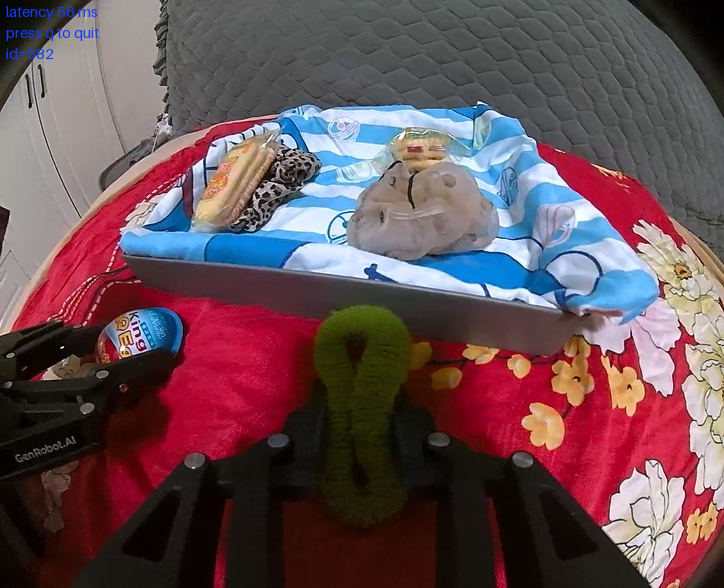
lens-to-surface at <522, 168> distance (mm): 159
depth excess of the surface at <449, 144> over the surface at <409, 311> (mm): 36
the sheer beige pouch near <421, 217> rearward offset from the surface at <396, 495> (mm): 55
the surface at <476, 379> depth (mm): 119
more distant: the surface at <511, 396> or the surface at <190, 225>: surface at <190, 225>
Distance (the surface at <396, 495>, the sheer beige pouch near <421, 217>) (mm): 131
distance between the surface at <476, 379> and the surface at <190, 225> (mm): 249
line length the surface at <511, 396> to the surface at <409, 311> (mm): 63
